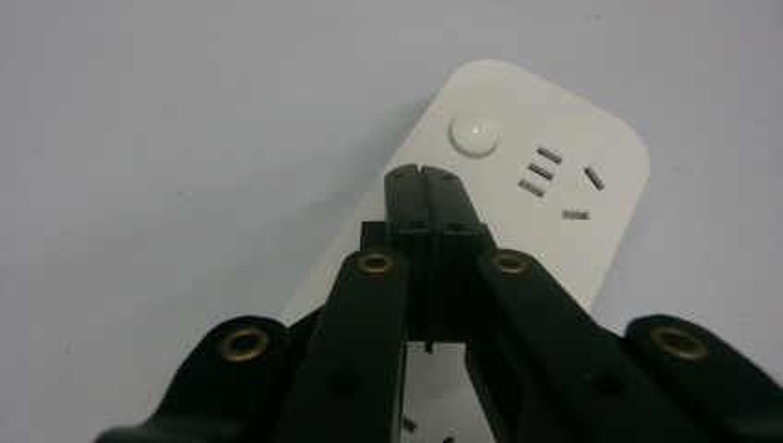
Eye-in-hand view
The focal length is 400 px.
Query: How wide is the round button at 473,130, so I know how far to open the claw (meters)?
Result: 0.014m
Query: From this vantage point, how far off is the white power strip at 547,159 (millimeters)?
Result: 121mm
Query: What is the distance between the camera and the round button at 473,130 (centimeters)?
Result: 12.2cm
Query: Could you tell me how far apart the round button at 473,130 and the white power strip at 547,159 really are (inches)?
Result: 0.9in
